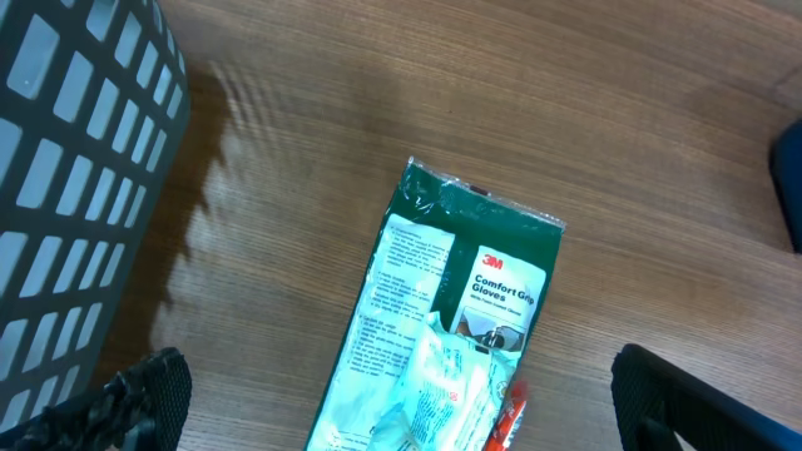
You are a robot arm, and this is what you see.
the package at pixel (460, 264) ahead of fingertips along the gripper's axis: 18.6 centimeters
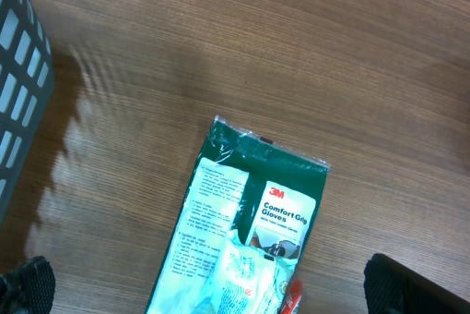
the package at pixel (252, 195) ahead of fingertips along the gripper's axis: 18.6 centimeters
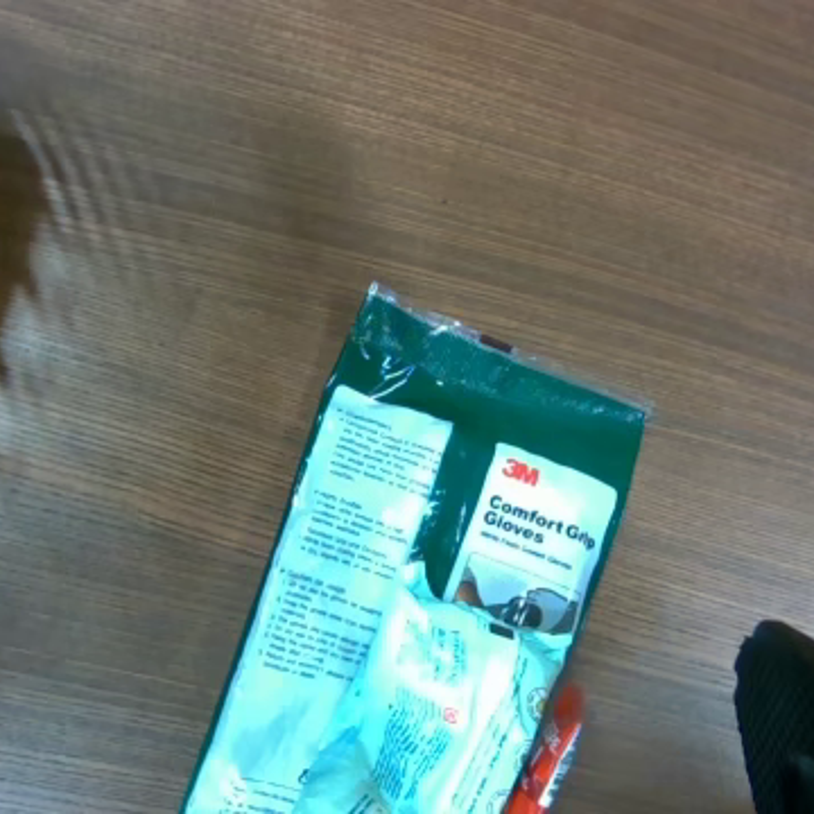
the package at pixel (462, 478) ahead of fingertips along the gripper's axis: 18.6 centimeters
